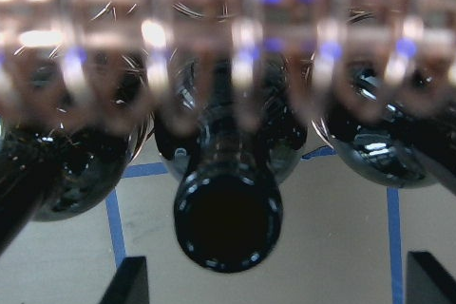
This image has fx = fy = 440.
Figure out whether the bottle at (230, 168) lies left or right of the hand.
left
